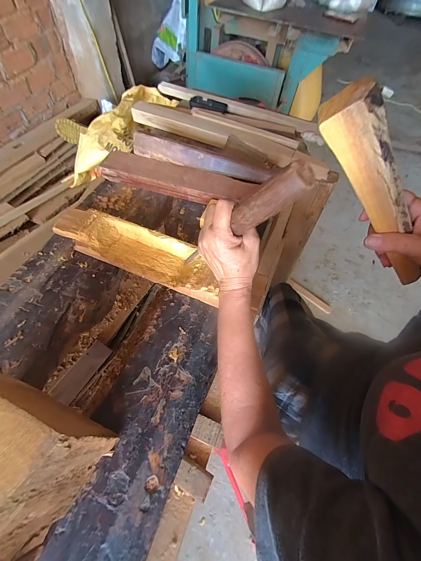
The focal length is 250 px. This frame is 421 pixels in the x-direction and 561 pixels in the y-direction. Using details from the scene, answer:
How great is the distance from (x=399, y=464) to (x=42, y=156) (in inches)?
63.37

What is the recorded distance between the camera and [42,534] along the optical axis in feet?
0.825

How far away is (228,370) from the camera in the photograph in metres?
0.306

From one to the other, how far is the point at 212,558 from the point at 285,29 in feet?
7.059

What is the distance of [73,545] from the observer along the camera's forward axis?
0.273 meters

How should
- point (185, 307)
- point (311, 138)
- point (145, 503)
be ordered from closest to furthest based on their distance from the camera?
point (145, 503), point (185, 307), point (311, 138)

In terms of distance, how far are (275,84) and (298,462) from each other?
6.430 feet

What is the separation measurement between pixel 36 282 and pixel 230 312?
35.8cm

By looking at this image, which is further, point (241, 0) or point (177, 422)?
point (241, 0)

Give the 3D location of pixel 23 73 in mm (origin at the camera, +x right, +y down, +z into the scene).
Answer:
(-908, -1002, 1202)

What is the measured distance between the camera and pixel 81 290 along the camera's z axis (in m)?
0.436

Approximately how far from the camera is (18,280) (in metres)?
0.437

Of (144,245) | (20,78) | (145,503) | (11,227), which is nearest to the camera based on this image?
(145,503)

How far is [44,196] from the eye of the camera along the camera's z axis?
3.643 feet

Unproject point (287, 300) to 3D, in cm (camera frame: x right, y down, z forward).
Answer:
(19.0, 5.1, 62.1)

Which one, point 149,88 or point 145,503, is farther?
point 149,88

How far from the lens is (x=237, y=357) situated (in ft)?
1.010

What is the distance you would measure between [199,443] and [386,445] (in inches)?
11.76

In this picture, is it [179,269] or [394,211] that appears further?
[179,269]

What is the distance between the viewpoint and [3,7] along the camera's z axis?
105.3cm

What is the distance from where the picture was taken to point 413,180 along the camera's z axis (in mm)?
1880

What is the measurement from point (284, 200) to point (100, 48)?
1692 mm

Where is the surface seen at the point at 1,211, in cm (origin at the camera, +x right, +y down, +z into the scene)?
(-87.5, -28.6, 102.5)
